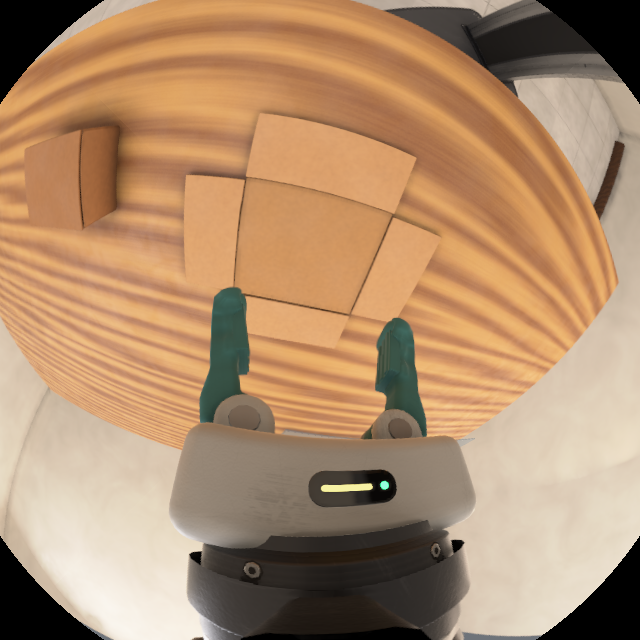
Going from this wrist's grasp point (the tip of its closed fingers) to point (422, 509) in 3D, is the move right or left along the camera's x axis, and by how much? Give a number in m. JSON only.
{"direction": "right", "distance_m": 0.024}

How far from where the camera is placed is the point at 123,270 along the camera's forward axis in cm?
22.5

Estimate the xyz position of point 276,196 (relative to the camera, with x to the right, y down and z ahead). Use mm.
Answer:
(-39, -111, 186)

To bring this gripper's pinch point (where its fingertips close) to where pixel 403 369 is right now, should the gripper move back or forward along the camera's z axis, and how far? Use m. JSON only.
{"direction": "back", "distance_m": 0.029}

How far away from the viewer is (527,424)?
1082 millimetres

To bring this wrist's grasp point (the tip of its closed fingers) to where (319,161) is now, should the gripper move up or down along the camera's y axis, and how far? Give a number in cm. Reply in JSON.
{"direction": "up", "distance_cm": 13.2}

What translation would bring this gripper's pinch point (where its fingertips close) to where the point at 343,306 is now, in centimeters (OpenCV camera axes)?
(2.9, -1.5, 14.8)

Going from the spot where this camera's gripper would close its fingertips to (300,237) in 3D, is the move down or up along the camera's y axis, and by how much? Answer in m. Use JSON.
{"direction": "up", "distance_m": 0.079}

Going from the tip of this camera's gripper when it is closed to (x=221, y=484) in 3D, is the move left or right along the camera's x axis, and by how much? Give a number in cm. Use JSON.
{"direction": "left", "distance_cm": 1.6}

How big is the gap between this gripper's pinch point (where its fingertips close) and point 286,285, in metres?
0.136

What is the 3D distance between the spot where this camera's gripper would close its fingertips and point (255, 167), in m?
0.147

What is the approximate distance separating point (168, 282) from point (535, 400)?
201.9cm

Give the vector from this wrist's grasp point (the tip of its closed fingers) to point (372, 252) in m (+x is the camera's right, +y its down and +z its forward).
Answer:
(0.055, -0.068, 0.102)

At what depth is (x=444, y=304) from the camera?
275 mm

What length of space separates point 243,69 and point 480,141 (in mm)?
226

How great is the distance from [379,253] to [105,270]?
0.359m

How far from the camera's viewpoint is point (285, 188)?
0.595 ft

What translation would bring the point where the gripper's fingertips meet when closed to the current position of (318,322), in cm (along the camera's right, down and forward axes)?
(0.0, 0.4, 16.0)

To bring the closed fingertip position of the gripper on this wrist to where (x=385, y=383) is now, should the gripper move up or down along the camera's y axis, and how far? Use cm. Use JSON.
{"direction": "down", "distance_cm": 2.9}

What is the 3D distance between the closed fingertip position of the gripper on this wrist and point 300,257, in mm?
123
